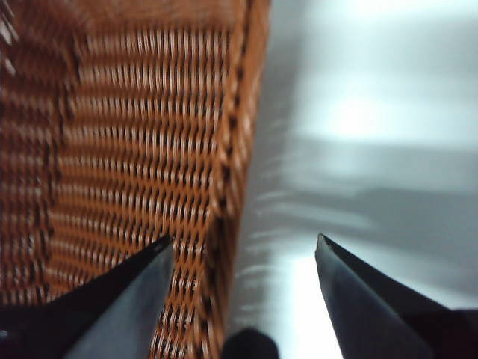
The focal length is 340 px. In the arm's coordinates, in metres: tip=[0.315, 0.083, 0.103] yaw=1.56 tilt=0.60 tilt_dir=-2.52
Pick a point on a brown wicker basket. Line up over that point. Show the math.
Brown wicker basket: pixel (128, 96)
Where the gripper would land: (296, 242)
Offset right in the picture ~ -0.111 m
Offset up in the picture ~ 0.094 m
Picture right, in the arm's axes = (cos(yaw), sin(yaw)) = (cos(1.56), sin(1.56)) = (0.011, 1.000)
Picture up, in the arm's axes = (-sin(yaw), cos(yaw)) = (-1.000, 0.011)
Move = offset right * picture right + offset up * picture up = -0.111 * (0.011, 1.000) + 0.094 * (-1.000, 0.011) = (-0.095, -0.110) m
Goal = tip + move = (0.315, 0.083) + (-0.095, -0.110) = (0.220, -0.027) m
Distance to move = sqrt((-0.095)**2 + (-0.110)**2) = 0.145 m
Lined up before the move (within 0.02 m)? 0.145 >= 0.02, so no
